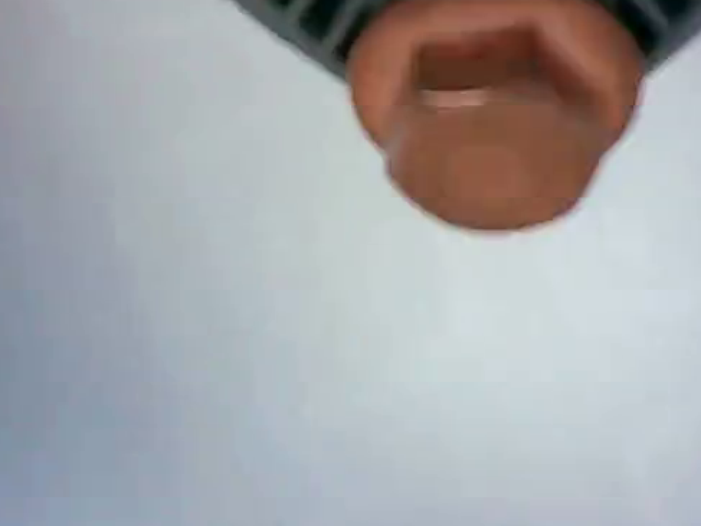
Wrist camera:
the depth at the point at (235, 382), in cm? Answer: 25.0 cm
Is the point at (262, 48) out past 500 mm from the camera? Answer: no
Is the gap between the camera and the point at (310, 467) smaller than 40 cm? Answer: yes
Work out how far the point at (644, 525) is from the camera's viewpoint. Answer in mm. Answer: 264 mm
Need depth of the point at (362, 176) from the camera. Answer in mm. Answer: 233 mm
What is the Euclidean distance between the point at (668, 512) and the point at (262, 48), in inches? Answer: 9.1 in
